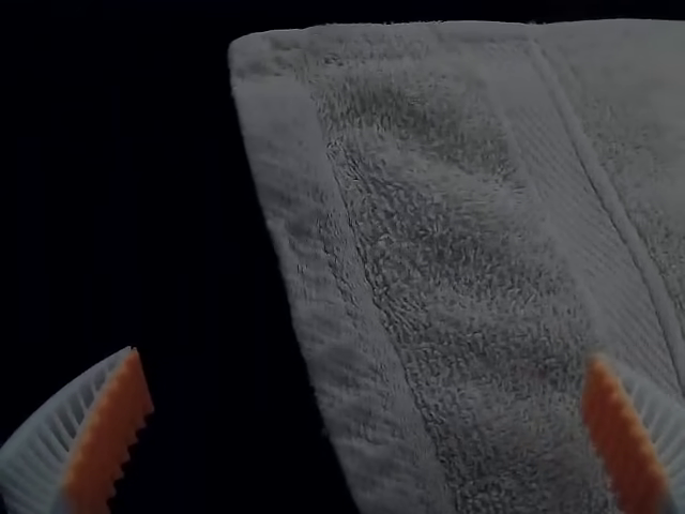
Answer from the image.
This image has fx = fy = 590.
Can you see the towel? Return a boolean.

true

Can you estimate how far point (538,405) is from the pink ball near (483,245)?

not in the image

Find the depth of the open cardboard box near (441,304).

not visible

